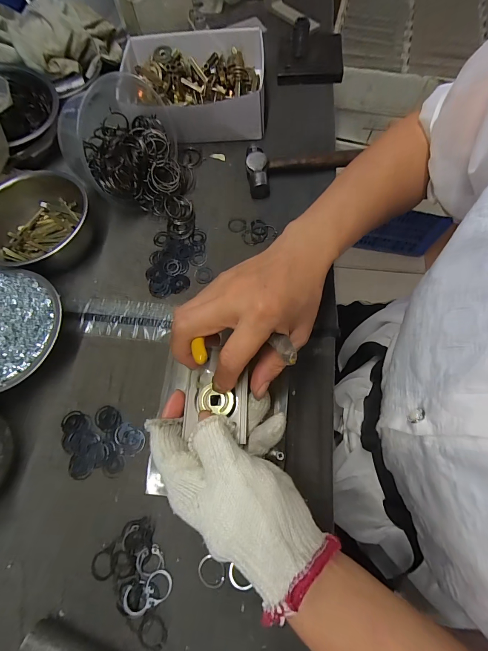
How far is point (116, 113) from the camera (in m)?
0.347
